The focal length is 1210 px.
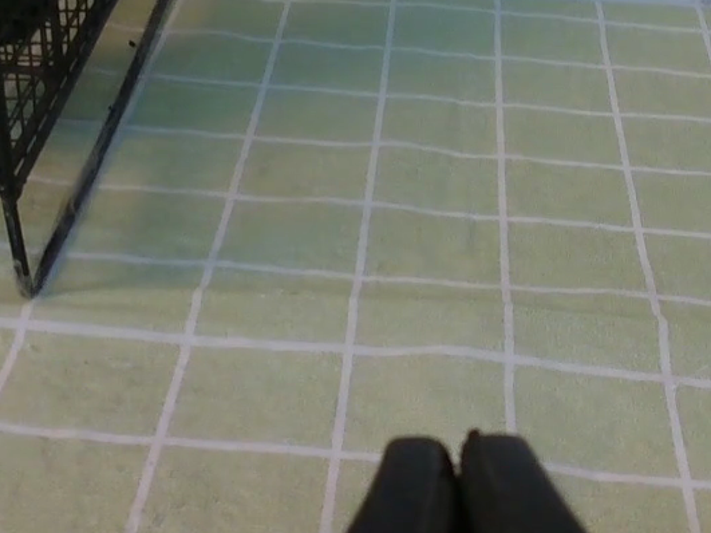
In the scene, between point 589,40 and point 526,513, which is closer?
point 526,513

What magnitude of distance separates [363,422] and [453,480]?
0.823 feet

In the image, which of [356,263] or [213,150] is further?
[213,150]

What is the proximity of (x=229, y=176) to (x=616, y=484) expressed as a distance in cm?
19.1

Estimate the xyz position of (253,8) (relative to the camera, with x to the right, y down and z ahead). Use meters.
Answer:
(-0.047, -0.120, 0.562)

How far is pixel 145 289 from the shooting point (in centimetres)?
39.9

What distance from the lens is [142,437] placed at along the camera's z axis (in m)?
0.35

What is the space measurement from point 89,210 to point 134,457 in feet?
0.39

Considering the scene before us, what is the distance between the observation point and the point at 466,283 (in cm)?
40.6

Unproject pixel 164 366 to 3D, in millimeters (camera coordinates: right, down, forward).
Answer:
(-57, 30, 371)

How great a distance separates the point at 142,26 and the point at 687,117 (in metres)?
0.24

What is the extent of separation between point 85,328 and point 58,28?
11.1 cm

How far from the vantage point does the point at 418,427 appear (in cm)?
35.2

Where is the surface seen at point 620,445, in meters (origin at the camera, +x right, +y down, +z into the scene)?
(0.076, 0.051, 0.347)

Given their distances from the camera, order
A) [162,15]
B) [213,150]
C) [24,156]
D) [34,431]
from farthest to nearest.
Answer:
[162,15] > [213,150] > [24,156] > [34,431]

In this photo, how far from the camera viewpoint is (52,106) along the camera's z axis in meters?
0.41

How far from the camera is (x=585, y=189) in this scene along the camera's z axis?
0.45 meters

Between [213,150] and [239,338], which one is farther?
[213,150]

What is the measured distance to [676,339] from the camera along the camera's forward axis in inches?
15.14

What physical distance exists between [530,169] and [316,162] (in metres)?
0.08

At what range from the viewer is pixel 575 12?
0.57m

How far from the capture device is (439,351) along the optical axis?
14.86 inches

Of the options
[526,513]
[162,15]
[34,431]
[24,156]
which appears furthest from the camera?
[162,15]
